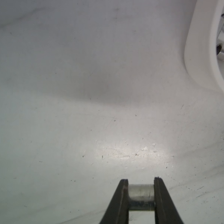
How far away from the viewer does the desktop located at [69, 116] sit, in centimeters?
16.4
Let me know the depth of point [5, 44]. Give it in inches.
5.8
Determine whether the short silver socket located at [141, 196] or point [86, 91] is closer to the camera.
short silver socket located at [141, 196]
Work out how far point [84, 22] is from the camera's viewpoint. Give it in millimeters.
140
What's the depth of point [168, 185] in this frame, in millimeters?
189
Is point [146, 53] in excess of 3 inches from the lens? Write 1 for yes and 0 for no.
1
